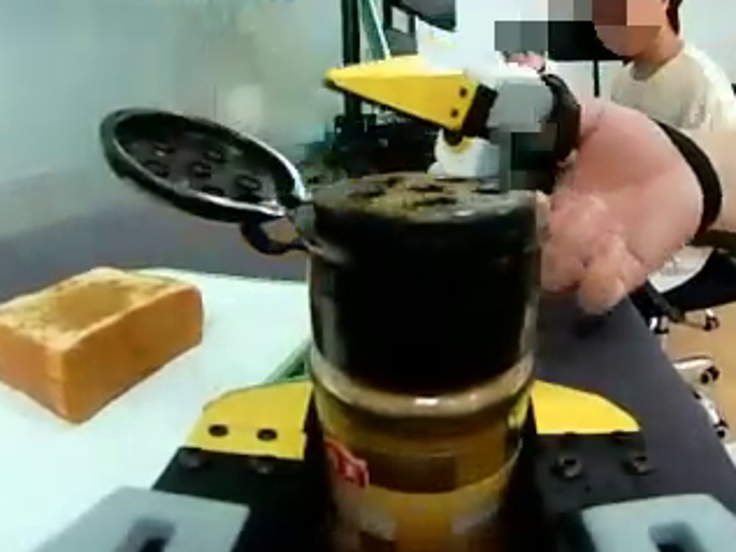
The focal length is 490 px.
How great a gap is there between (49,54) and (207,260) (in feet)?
1.64

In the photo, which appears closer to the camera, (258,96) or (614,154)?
(614,154)

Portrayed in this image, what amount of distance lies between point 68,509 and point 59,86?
28.99 inches

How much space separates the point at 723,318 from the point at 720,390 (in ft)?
1.96

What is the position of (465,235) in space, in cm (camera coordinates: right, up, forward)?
(1.3, 0.5, 6.4)

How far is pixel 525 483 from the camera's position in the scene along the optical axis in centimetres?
8.1

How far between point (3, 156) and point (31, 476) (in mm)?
618

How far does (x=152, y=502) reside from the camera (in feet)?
0.23

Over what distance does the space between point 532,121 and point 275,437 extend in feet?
0.57

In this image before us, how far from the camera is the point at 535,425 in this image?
0.09 meters

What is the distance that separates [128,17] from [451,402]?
3.124ft

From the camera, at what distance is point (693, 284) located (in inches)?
36.88

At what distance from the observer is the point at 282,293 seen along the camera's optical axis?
12.98 inches

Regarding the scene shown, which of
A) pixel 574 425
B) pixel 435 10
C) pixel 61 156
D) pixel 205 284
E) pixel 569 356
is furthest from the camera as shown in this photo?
pixel 435 10

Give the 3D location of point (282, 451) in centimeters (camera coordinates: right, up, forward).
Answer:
(-1.6, -3.3, 8.8)

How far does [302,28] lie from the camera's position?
154.8 cm

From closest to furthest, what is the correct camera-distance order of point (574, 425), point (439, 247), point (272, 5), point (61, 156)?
1. point (439, 247)
2. point (574, 425)
3. point (61, 156)
4. point (272, 5)

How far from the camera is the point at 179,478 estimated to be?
0.08 meters

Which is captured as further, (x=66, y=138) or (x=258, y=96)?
(x=258, y=96)

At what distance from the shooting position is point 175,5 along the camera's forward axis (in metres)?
0.87

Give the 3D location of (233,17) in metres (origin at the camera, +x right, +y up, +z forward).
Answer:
(-0.364, 0.653, 1.111)

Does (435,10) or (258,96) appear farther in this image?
(435,10)

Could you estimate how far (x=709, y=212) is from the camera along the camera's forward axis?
23.2cm
